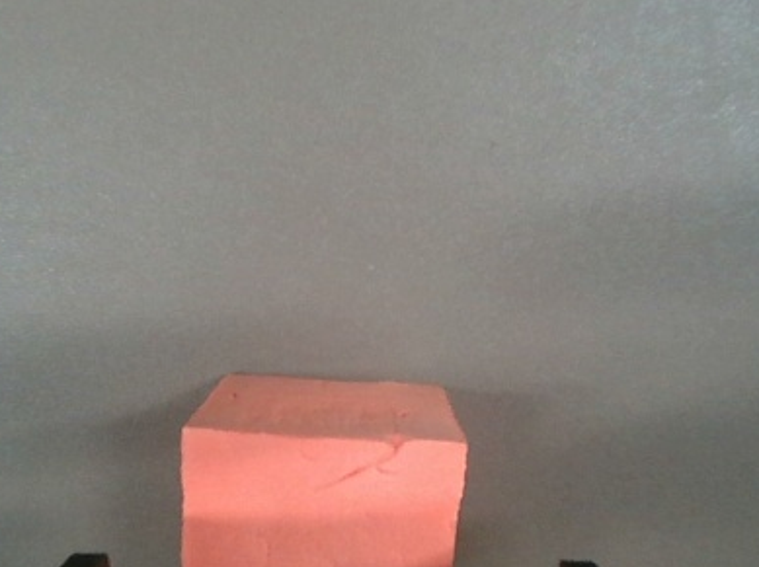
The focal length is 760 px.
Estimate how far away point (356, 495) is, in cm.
16.7
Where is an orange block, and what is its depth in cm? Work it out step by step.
Location: (322, 486)
Edge pixels: (183, 525), (452, 539)
Size in pixels = √((452 - 183)² + (539 - 525)²) = 269 px
Real size ≈ 6.0 cm
Depth = focal length · real size / size in pixels = 760 · 6.0 / 269 = 17.0 cm
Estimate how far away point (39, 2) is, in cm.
20.3
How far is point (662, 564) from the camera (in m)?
0.225
